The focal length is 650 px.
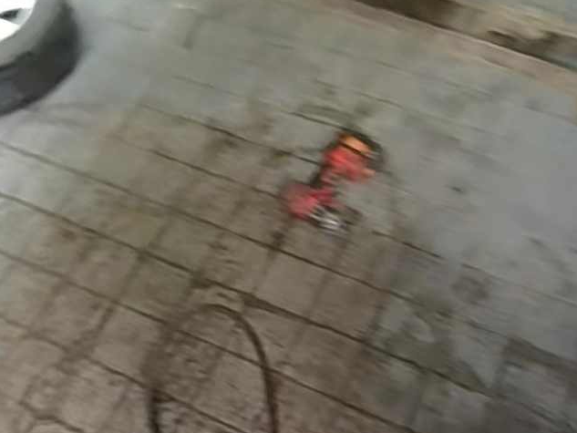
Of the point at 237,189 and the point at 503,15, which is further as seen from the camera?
the point at 503,15

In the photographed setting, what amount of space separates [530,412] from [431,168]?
683 mm

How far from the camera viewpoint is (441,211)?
1726mm

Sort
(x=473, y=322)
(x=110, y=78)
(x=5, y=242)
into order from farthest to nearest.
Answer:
(x=110, y=78) → (x=5, y=242) → (x=473, y=322)

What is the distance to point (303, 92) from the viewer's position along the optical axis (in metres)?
2.01

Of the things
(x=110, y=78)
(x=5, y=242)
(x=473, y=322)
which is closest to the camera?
(x=473, y=322)

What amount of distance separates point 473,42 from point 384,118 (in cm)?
45.7

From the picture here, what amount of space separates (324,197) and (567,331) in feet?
2.16

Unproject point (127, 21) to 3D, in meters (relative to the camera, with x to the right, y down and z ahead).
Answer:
(-0.536, -0.648, 2.159)

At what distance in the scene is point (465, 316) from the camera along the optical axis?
156.5cm

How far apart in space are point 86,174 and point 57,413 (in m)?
0.69

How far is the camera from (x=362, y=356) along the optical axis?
5.211ft

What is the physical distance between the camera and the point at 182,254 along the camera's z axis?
1.67 metres

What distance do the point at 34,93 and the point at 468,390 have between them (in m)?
1.50

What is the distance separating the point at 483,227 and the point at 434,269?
167 millimetres

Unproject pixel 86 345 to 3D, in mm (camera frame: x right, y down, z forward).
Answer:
(-491, 312, 1581)

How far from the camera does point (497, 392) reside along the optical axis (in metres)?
1.47

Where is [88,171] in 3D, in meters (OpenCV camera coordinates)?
(-0.577, -0.129, 1.880)

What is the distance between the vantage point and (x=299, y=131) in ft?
6.29

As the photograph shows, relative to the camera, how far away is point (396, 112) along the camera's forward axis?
1.94 meters

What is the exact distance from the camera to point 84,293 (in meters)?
1.65

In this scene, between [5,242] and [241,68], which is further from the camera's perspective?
[241,68]

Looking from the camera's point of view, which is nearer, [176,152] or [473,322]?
[473,322]
